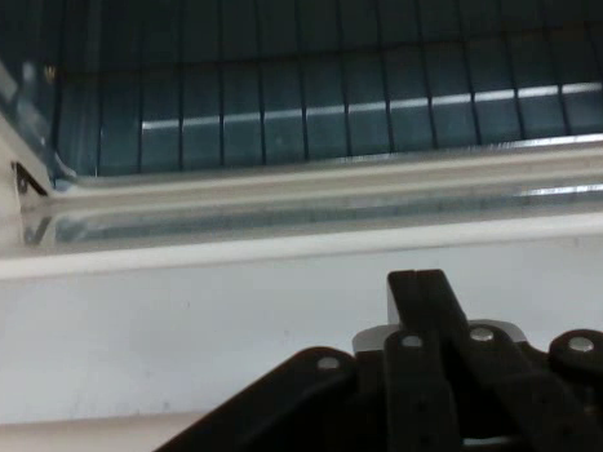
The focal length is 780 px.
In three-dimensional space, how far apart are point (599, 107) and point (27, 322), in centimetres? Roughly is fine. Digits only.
34
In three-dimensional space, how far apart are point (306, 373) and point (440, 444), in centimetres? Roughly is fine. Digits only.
3
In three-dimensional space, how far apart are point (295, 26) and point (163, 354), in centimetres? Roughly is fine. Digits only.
21
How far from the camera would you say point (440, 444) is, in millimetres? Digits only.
111
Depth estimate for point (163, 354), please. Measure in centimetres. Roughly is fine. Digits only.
42
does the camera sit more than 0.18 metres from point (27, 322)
yes
